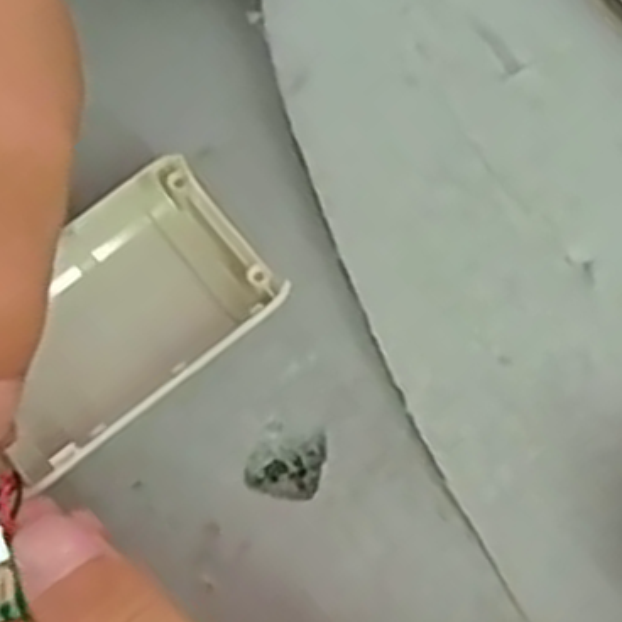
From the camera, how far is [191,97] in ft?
0.978

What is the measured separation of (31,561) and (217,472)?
0.062 m

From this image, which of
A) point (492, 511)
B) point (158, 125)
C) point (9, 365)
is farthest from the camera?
point (158, 125)

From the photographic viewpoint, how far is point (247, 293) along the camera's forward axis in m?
0.270

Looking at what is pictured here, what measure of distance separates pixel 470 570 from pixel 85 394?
0.303 ft

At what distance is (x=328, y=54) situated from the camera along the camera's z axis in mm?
278

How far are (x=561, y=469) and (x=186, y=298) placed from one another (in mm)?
90

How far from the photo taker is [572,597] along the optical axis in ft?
0.871

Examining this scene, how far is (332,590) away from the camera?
269mm

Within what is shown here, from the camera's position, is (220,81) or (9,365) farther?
(220,81)

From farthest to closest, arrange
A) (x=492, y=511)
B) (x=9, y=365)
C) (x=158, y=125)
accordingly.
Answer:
(x=158, y=125), (x=492, y=511), (x=9, y=365)

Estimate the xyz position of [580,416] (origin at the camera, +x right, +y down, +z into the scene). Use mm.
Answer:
(59, 23, 267)

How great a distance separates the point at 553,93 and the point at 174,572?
137mm

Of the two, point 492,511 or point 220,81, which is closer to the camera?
point 492,511

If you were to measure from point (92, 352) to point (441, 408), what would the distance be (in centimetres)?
7.7

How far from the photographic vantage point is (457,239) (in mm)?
269

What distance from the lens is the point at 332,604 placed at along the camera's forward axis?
26.8cm

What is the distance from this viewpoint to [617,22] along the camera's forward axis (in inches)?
11.49

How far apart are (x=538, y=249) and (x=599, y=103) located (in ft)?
0.126

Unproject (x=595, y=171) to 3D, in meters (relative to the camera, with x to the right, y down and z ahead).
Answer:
(0.065, -0.032, 0.274)

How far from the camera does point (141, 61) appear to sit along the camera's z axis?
0.299 metres

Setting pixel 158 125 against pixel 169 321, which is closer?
pixel 169 321

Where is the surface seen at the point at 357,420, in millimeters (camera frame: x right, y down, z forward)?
(11, 25, 278)
